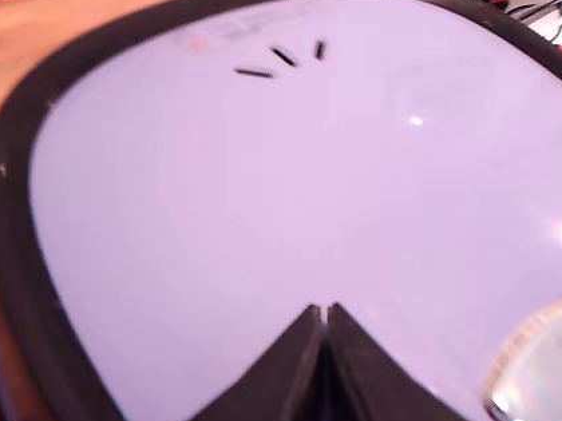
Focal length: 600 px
In this picture, how far from the camera is point 264,397?
A) 9.2 cm
B) 15.3 cm
A
Depth estimate for point 3,30, please.
A) 45.1 cm
B) 26.6 cm
A
Guess how far point 343,334 is from the lens.
A) 1.9 cm
B) 11.4 cm
C) 3.4 cm
D) 6.2 cm
B
depth of point 351,334
A) 21.4 cm
B) 11.4 cm
C) 40.2 cm
B
Identify the one closer to the camera: point 264,372 or point 6,39.
A) point 6,39
B) point 264,372
B
